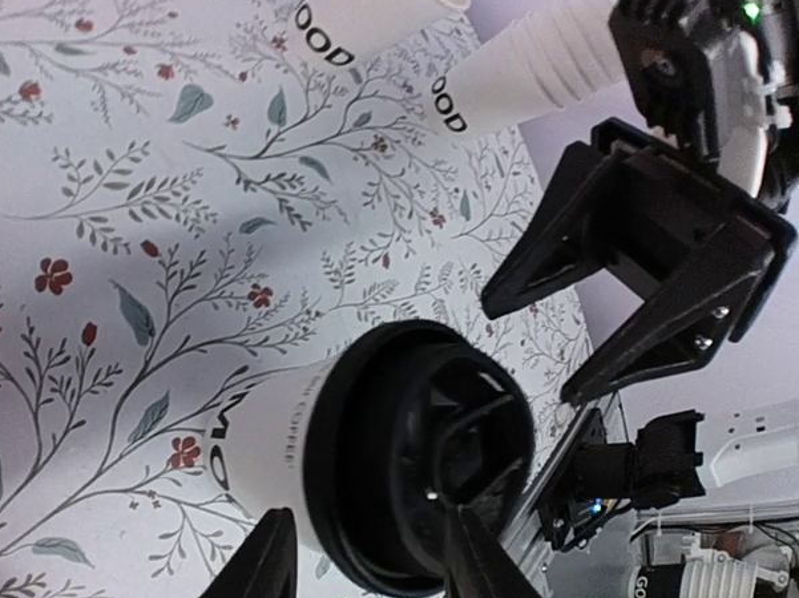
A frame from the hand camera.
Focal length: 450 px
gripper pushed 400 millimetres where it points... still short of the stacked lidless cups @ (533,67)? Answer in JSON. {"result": false}
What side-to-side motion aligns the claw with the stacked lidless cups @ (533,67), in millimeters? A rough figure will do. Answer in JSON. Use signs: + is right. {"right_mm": 122}
